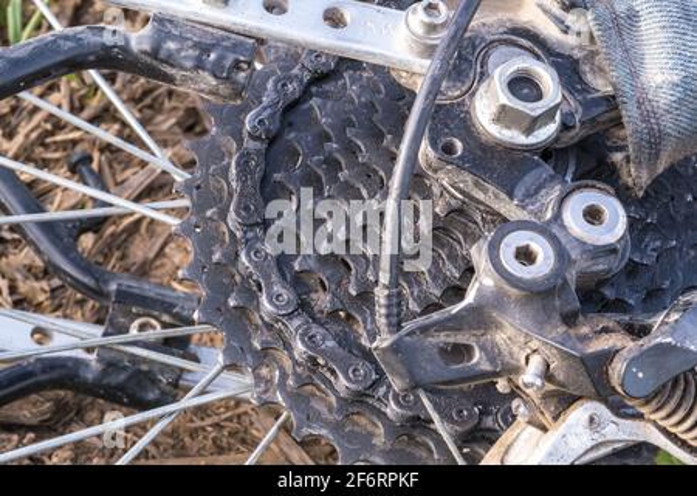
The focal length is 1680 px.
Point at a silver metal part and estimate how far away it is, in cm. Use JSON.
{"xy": [521, 104], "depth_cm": 40.1}
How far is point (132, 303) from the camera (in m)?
0.489
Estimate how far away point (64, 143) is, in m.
0.565
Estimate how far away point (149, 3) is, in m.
0.408
